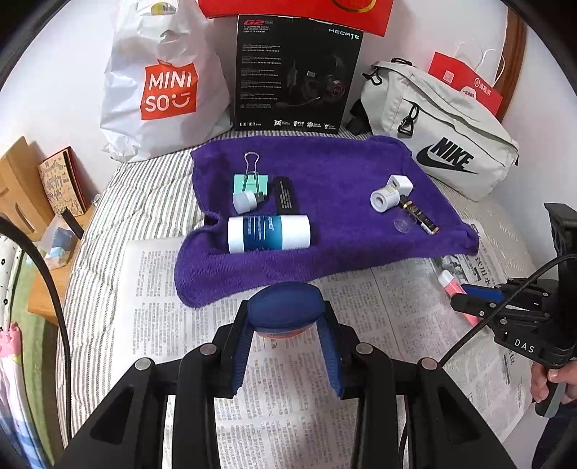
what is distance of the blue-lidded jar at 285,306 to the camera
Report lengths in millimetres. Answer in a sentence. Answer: Along the camera's viewing axis, the blue-lidded jar at 285,306 is 97 millimetres out.
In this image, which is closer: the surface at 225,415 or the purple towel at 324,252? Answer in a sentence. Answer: Of the surface at 225,415 and the purple towel at 324,252, nearest the camera position is the surface at 225,415.
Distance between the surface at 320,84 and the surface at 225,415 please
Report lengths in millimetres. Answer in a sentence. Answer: The real-world distance between the surface at 320,84 and the surface at 225,415 is approximately 473 millimetres.
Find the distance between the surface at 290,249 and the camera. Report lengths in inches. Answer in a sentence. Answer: The depth of the surface at 290,249 is 7.5 inches.
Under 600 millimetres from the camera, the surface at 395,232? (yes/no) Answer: yes
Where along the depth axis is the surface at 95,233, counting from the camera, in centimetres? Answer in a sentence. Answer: The surface at 95,233 has a depth from the camera of 21.9 centimetres.
